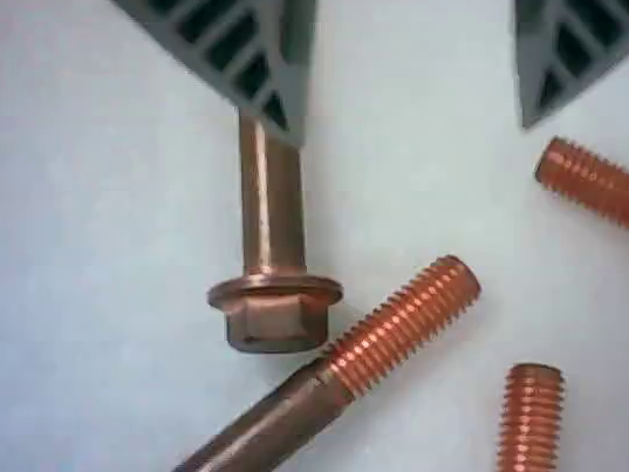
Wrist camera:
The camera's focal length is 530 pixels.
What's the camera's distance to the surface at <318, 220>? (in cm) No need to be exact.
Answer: 20
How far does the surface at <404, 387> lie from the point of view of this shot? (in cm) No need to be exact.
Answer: 21
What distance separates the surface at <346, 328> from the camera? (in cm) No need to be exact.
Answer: 21
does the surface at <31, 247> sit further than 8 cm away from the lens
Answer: yes
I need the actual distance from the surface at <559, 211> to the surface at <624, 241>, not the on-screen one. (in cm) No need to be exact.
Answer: 3
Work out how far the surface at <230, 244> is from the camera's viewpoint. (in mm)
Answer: 207
